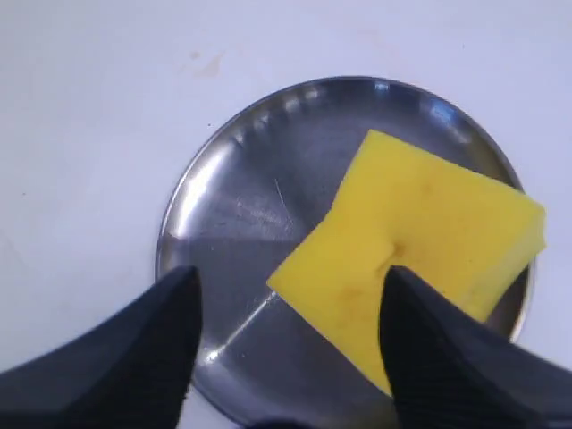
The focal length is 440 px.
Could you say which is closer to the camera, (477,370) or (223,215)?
(477,370)

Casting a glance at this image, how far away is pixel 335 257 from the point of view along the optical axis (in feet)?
0.810

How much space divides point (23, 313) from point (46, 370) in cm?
36.7

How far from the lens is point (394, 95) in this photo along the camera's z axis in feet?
1.089

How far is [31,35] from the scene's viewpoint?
0.496 meters

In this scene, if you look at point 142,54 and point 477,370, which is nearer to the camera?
point 477,370

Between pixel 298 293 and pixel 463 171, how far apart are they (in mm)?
111

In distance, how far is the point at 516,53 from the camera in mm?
328

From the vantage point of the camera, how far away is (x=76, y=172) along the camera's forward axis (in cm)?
41.5

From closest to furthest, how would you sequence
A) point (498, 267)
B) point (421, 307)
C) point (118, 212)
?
point (421, 307) < point (498, 267) < point (118, 212)

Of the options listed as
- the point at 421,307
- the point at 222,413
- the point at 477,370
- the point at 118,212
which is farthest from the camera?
the point at 118,212

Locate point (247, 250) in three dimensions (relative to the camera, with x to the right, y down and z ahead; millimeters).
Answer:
(-29, 41, 335)

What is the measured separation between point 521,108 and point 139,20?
36.5cm

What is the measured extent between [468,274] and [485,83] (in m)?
0.172

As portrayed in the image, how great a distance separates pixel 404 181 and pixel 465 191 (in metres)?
0.031

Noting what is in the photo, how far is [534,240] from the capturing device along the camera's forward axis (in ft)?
0.759

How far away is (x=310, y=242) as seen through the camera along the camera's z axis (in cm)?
25.4

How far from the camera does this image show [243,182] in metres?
0.351

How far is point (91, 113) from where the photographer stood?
0.433 metres

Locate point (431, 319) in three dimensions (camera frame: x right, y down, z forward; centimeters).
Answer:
(3.1, 2.6, 9.3)

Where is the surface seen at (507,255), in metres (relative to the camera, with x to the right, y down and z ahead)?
(0.110, 0.029, 0.219)

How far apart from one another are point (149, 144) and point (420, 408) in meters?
0.354

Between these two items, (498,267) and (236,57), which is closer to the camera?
(498,267)
